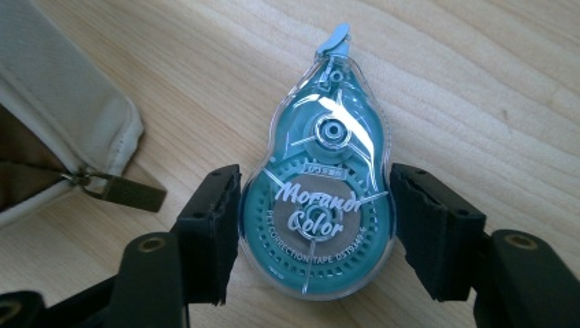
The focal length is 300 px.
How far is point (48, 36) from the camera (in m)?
0.079
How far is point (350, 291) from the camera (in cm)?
8.3
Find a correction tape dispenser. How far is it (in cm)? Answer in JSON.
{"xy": [316, 209], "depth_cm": 8.2}
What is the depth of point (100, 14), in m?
0.134
